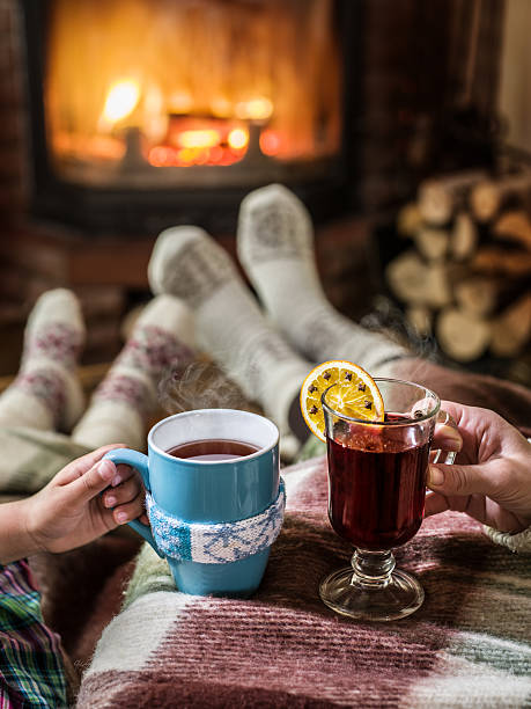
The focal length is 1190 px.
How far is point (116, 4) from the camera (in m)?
2.00
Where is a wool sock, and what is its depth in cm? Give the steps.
Position in the image: (229, 323)
Endpoints: (164, 231), (305, 432)
Span in pixels = √((305 − 164)² + (432 − 231)²) = 246 px
True span ≈ 30.3 cm
Depth = focal length × true span / span in pixels = 1190 × 30.3 / 246 = 146.6 cm
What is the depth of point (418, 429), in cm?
69.3
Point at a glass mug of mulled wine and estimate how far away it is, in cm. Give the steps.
Position in the image: (380, 498)
Endpoints: (363, 619), (393, 380)
Span in pixels = √((393 − 363)² + (619 − 380)²) = 241 px
True span ≈ 14.4 cm
Depth = focal length × true span / span in pixels = 1190 × 14.4 / 241 = 71.1 cm
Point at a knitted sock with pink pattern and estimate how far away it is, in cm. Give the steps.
Position in the image: (138, 375)
Endpoints: (96, 446), (182, 302)
Span in pixels = √((182 − 96)² + (446 − 302)²) = 168 px
True span ≈ 18.8 cm
Depth = focal length × true span / span in pixels = 1190 × 18.8 / 168 = 133.2 cm
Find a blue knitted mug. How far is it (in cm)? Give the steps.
Position in the image: (212, 499)
Endpoints: (200, 409), (223, 594)
Span in pixels = √((223 − 200)² + (594 − 409)²) = 186 px
True span ≈ 11.1 cm
Depth = focal length × true span / span in pixels = 1190 × 11.1 / 186 = 71.0 cm
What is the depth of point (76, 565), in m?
0.97
